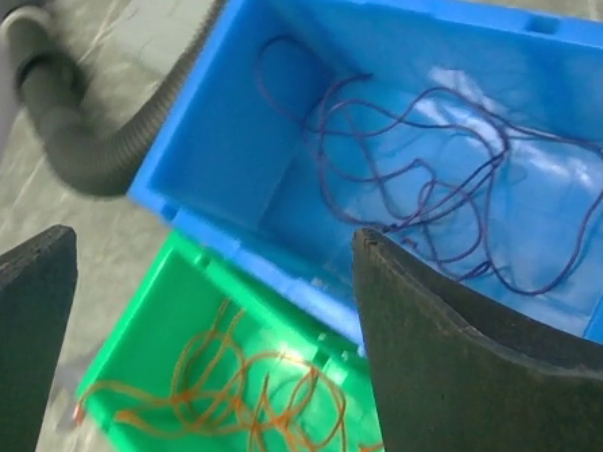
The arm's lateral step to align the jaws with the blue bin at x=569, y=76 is six inches to the right.
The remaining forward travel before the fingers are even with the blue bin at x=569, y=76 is four inches.
